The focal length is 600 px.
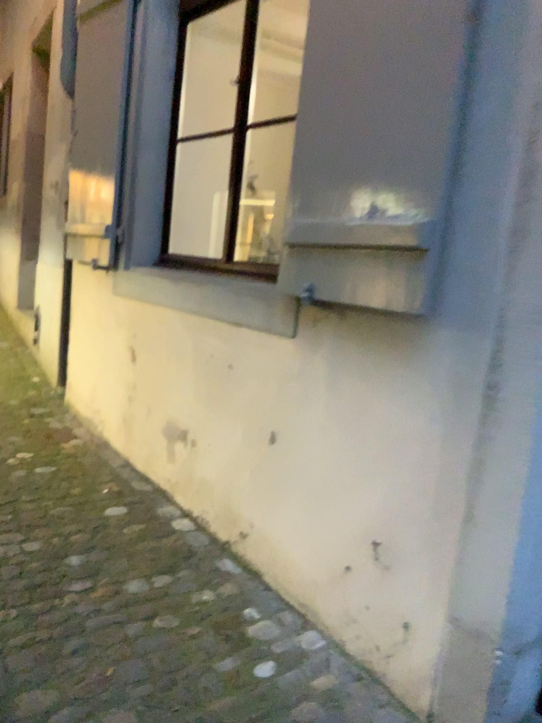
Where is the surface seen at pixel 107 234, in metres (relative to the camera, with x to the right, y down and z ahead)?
(-0.85, -0.62, 3.13)

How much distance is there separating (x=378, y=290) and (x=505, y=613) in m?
0.87

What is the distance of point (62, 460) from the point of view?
2.99m

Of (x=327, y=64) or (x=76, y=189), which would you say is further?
(x=76, y=189)

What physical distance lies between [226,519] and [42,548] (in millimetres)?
694

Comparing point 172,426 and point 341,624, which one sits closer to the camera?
point 341,624

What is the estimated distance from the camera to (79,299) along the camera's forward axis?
3.58m

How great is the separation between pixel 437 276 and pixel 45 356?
312 centimetres

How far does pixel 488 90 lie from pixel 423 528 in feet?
3.74

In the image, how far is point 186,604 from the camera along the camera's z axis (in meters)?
2.00

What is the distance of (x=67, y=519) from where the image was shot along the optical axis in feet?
8.12

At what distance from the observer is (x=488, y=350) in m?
1.48

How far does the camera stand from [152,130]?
3008mm

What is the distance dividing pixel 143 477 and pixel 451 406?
1764mm

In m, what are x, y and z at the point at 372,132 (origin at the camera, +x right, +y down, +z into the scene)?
(0.28, -0.61, 1.66)

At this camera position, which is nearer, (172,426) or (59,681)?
(59,681)

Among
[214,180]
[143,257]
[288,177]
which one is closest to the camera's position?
[288,177]

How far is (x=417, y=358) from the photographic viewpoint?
165 cm

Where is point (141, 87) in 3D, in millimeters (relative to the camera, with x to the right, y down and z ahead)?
(-641, -1324, 2988)

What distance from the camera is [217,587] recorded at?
6.93 ft

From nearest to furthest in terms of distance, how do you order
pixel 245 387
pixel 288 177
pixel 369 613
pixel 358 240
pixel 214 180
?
pixel 358 240 < pixel 369 613 < pixel 288 177 < pixel 245 387 < pixel 214 180

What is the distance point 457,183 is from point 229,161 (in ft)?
5.24

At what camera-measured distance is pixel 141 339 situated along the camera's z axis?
9.65 ft
